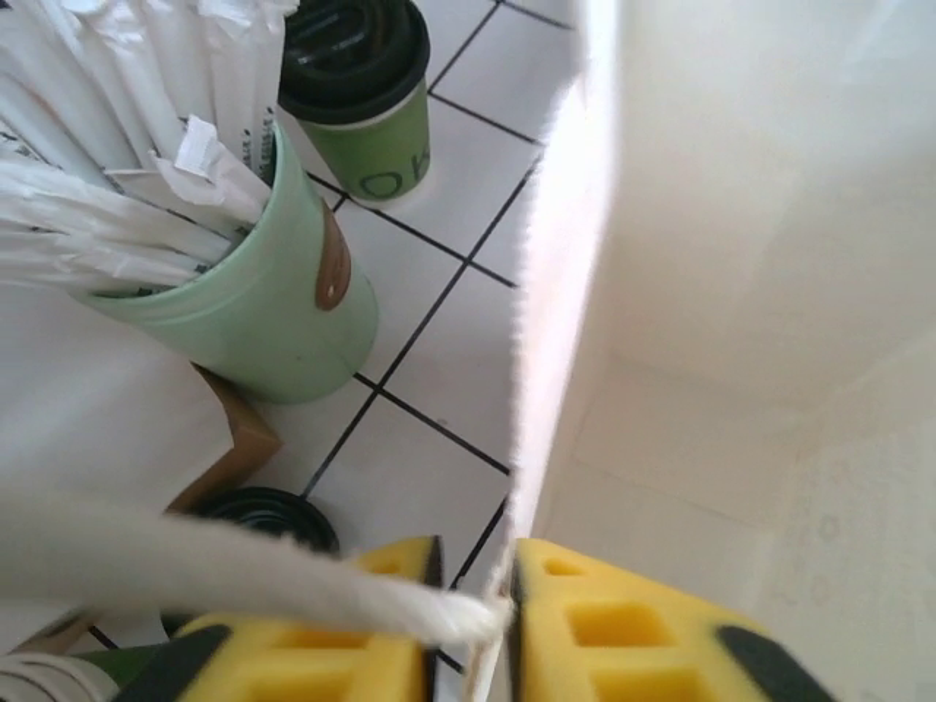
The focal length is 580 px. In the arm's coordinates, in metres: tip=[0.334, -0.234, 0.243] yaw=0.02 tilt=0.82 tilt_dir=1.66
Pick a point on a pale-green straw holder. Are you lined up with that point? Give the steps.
Pale-green straw holder: at (271, 293)
Where the gripper would land, going straight down: (505, 570)
Error right in the image ≈ -0.092 m
Error up in the image ≈ 0.108 m
Image right, in the arm's axes = (cos(yaw), sin(yaw)) = (cos(0.02), sin(0.02)) = (1.000, 0.020)
Image up, in the arm's axes = (-sin(yaw), cos(yaw)) = (-0.020, 1.000)
Move = error right × image right + error up × image up = -0.092 × (1.000, 0.020) + 0.108 × (-0.020, 1.000) = (-0.094, 0.106) m
Goal = tip + move = (0.334, -0.234) + (-0.094, 0.106) = (0.240, -0.128) m
Length of the move = √((-0.094)² + 0.106²) = 0.142 m
Lined up (within 0.02 m)? 0.142 ≥ 0.02, so no
